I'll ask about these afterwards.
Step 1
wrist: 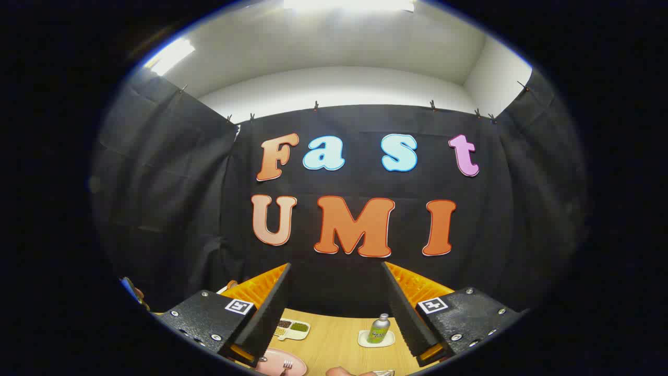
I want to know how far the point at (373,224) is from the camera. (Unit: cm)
77.5 cm
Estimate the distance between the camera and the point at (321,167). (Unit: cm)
90.1 cm
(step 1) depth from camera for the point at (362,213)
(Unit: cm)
79.6 cm
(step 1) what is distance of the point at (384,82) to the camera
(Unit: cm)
114.8 cm
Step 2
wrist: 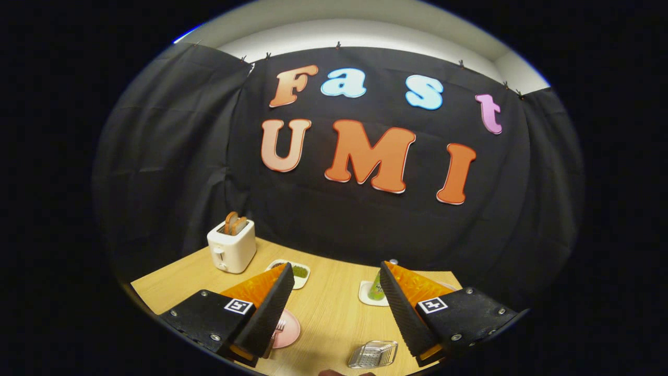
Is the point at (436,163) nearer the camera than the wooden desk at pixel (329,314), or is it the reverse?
the wooden desk at pixel (329,314)
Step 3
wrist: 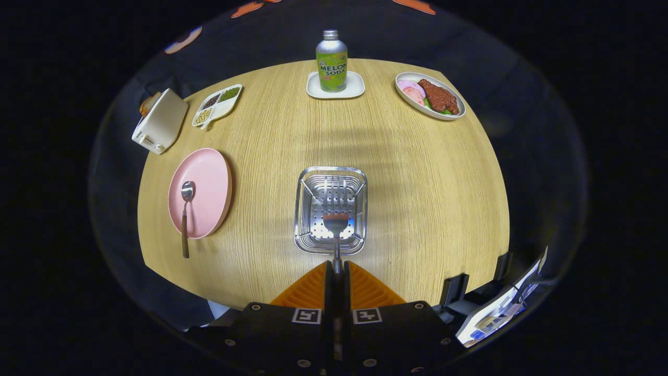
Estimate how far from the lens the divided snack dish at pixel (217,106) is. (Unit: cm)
32.6 cm
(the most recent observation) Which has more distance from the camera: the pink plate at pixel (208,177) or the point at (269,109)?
the point at (269,109)
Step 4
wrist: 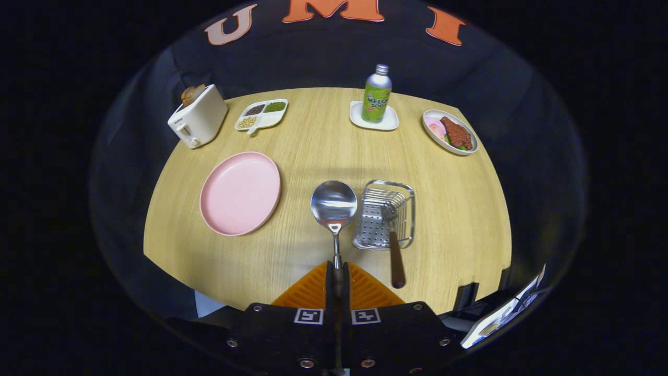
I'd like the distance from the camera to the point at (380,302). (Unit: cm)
7.8 cm
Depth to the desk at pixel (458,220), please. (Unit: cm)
30.1 cm
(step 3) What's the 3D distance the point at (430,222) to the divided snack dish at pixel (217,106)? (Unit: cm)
60.9 cm
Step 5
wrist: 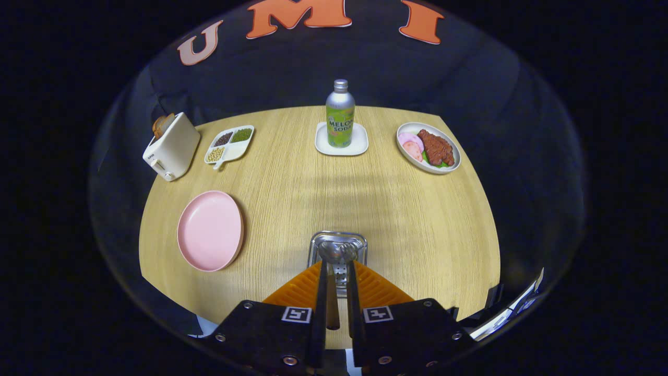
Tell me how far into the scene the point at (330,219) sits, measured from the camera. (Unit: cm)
32.4 cm
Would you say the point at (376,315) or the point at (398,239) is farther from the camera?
the point at (398,239)
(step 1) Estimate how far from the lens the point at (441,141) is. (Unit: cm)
80.5 cm
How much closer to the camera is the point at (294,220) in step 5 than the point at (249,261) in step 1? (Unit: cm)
53.8 cm
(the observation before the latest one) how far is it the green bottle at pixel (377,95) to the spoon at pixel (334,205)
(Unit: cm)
34.3 cm
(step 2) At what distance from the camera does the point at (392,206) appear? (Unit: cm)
74.9 cm
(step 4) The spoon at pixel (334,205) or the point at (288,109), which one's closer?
the spoon at pixel (334,205)
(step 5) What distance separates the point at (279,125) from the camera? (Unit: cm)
48.5 cm
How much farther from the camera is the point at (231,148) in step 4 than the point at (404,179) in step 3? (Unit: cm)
11.4 cm
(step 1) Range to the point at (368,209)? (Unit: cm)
79.5 cm
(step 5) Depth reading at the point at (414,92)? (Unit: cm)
52.5 cm
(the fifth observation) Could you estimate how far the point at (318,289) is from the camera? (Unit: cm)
9.1 cm
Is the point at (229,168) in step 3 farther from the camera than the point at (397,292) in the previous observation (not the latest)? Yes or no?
yes
